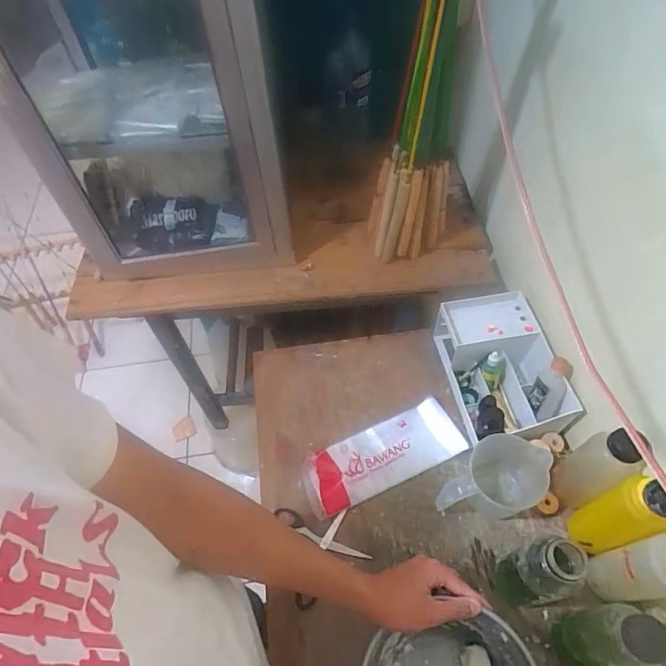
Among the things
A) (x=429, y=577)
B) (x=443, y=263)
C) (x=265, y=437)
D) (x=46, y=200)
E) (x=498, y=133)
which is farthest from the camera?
(x=46, y=200)

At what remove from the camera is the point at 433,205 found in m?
0.806

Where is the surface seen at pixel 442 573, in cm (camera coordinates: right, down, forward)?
(12.8, 28.1, 53.8)

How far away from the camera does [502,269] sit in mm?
937

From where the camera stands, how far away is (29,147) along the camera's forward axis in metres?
0.633

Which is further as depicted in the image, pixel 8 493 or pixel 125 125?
pixel 125 125

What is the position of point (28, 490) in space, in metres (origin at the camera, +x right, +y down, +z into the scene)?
(-0.155, 0.080, 0.235)

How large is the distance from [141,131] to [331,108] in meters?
0.400

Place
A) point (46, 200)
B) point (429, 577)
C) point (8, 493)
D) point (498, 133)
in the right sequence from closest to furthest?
point (8, 493), point (429, 577), point (498, 133), point (46, 200)

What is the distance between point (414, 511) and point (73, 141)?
2.394ft

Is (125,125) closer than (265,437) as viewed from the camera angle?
Yes

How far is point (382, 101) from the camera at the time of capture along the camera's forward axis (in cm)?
85.5

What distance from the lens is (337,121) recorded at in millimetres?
926

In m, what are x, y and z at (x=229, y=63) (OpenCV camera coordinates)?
(-0.132, -0.344, 0.589)

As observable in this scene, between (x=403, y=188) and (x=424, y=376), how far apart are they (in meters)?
0.324

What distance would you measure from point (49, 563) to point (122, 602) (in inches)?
2.82

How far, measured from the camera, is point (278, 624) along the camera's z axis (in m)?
0.615

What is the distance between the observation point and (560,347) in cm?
76.8

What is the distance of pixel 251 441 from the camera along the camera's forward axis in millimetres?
1335

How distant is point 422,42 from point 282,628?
0.882 metres

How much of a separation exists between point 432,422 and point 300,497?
243mm

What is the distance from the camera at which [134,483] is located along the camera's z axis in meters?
0.378

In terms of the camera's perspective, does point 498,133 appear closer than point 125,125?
No
